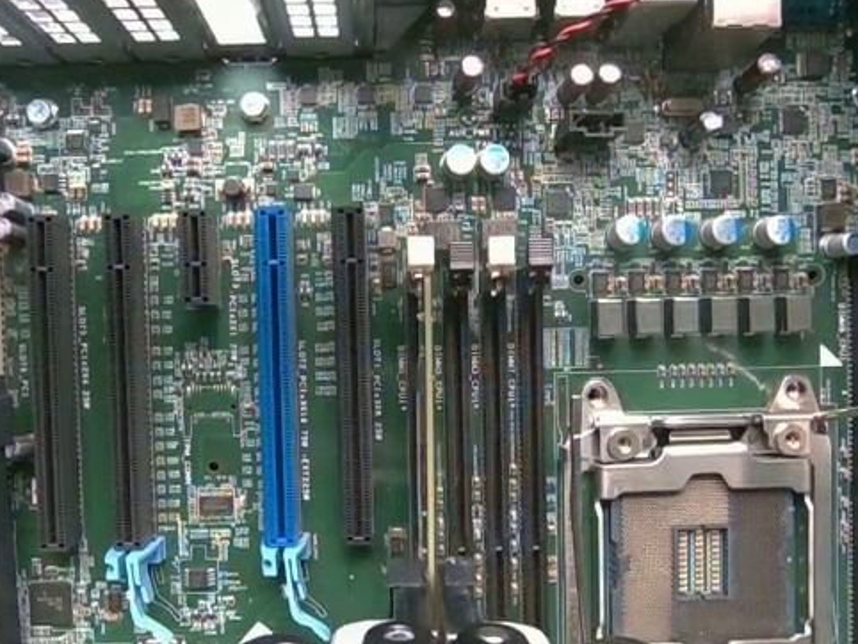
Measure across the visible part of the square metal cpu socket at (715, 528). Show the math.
True size ≈ 6.6 cm
Opposite edges: (598, 530), (832, 527)
Apparent size = √((832 - 598)² + (530 - 527)²) = 234 px
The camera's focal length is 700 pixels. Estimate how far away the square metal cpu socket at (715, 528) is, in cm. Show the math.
Depth = focal length · true size / apparent size = 700 · 6.6 / 234 = 19.7 cm
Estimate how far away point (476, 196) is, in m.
0.193
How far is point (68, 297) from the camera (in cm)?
19.0
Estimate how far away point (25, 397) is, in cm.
19.2
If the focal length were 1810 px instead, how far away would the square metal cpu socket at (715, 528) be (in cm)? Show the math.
Depth = focal length · true size / apparent size = 1810 · 6.6 / 234 = 51.1 cm
